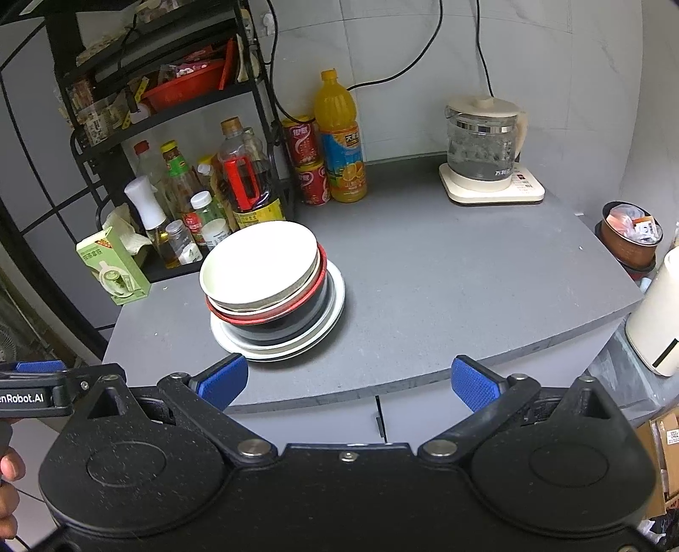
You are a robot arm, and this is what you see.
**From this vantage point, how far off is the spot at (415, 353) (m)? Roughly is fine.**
0.39 m

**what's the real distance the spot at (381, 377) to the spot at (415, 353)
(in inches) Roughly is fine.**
2 in

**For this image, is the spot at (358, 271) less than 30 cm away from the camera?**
no

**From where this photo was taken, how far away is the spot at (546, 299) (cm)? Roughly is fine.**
41 cm

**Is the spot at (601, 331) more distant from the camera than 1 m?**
no

